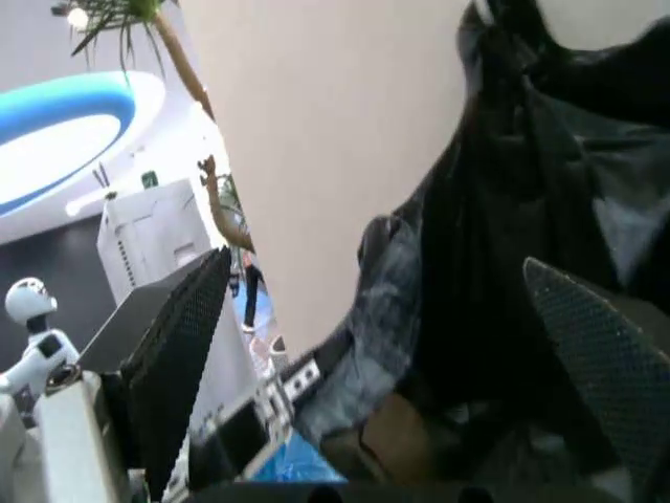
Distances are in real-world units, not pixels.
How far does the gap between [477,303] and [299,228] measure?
349 mm

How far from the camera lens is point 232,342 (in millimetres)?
1264

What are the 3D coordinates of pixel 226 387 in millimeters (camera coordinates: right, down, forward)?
(-379, 362, 1230)

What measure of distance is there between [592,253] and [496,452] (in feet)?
0.523

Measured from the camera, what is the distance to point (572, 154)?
9.83 inches

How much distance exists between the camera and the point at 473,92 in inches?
11.54

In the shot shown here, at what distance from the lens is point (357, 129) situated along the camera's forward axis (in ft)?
1.484

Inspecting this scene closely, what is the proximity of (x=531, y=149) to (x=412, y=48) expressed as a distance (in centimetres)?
16.3

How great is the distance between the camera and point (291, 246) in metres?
0.630

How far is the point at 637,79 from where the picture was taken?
22.0cm

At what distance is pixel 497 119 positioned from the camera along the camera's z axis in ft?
0.925

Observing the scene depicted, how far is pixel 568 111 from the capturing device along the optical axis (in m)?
0.248

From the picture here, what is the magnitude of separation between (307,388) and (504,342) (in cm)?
18.1

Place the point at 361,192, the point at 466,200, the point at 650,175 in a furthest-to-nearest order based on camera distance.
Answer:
the point at 361,192
the point at 466,200
the point at 650,175

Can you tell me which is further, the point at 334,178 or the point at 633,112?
the point at 334,178

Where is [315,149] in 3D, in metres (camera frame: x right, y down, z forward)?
(-0.024, -0.118, 0.521)

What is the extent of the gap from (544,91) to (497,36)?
0.051 metres

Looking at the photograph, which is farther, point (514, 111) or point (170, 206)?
point (170, 206)

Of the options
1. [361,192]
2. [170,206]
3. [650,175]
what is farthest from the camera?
[170,206]

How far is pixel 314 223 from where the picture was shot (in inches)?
22.26

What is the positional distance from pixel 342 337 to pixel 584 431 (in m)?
0.207

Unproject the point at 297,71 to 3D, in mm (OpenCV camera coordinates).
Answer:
(-50, -201, 505)

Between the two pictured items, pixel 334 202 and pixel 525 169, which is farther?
pixel 334 202
